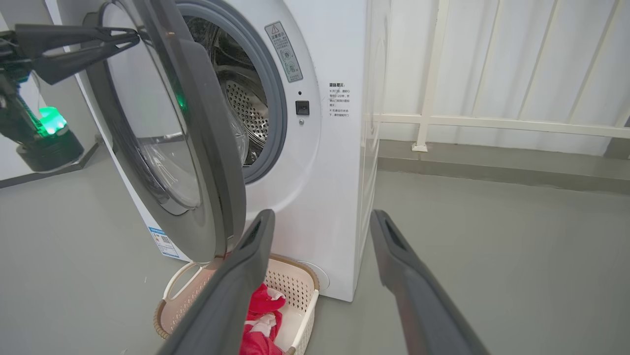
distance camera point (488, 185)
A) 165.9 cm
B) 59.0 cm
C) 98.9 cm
C
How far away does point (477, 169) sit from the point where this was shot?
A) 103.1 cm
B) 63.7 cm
A
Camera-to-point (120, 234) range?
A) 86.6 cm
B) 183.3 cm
A
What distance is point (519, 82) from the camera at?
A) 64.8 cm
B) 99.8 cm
B
